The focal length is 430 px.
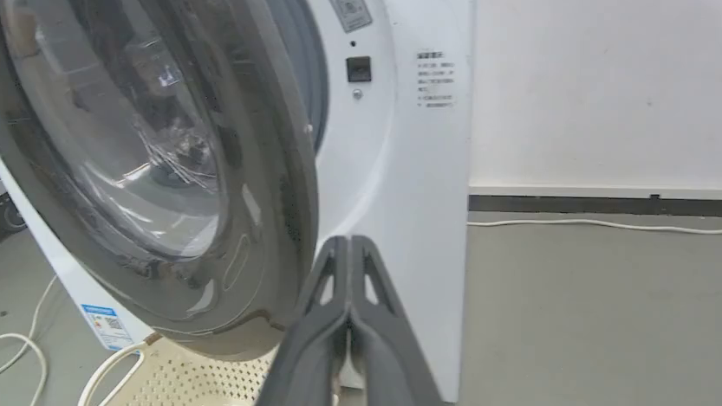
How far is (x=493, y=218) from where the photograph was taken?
99.5cm

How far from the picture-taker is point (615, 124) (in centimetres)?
86.2

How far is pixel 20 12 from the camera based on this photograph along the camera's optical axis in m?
0.397

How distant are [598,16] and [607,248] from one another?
1.440ft

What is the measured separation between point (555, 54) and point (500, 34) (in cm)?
10.8

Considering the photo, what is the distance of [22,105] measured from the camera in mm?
453

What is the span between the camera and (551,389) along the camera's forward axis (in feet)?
2.029

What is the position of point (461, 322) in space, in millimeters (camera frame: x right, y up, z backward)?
(116, -140, -496)

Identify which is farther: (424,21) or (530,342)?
(530,342)

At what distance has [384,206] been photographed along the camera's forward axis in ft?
1.425

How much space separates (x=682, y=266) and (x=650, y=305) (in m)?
0.138

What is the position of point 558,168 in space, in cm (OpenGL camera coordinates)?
(41.9, 7.3, -93.2)

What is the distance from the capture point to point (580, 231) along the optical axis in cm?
92.2

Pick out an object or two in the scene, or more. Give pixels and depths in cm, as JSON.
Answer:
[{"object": "latch socket", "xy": [359, 68], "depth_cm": 38.6}]

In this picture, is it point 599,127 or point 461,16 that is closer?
point 461,16

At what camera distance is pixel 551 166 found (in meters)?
0.933

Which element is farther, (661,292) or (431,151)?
(661,292)

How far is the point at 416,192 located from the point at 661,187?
744 mm
